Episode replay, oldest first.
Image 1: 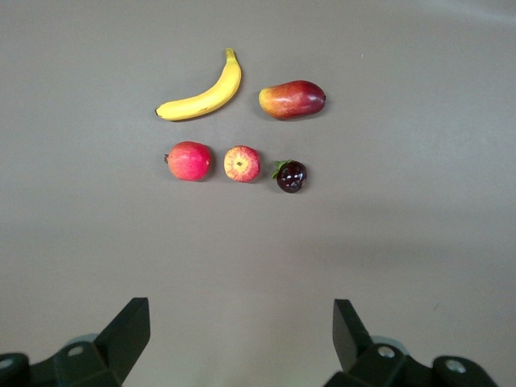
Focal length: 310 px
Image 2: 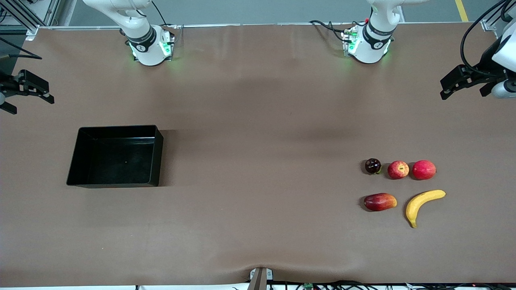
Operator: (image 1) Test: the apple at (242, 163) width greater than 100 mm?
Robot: No
